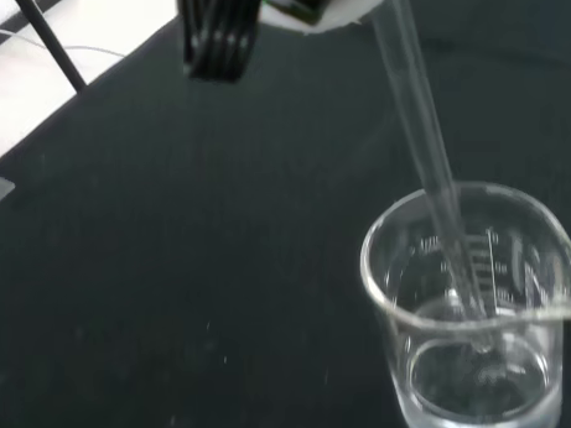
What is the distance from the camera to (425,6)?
0.543m

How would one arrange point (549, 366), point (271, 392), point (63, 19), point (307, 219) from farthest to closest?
point (63, 19) > point (307, 219) > point (271, 392) > point (549, 366)

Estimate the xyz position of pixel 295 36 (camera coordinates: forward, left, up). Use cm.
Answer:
(55.5, -0.7, 13.0)

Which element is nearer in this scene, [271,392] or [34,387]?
[271,392]

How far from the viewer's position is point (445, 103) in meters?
0.463

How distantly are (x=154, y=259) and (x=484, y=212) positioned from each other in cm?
21.2

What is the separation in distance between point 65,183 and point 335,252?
203mm

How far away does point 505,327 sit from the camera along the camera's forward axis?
0.759 ft

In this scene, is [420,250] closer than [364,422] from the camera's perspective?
Yes

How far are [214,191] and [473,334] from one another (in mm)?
249

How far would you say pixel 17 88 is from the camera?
210.5cm

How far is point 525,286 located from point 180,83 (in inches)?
13.08

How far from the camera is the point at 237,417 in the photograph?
342mm

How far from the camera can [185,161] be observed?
1.587 ft

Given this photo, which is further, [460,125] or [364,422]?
[460,125]

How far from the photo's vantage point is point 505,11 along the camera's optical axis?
51.4cm

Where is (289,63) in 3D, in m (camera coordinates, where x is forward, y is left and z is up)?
(0.533, -0.003, 0.106)

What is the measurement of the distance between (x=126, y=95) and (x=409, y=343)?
346mm

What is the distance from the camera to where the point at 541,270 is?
26.7 cm

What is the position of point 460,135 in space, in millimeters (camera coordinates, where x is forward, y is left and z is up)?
(439, -100, 45)

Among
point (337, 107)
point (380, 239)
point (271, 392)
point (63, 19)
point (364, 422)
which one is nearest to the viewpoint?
point (380, 239)

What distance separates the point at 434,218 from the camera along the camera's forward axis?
28.1cm

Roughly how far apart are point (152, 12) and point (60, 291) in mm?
1930
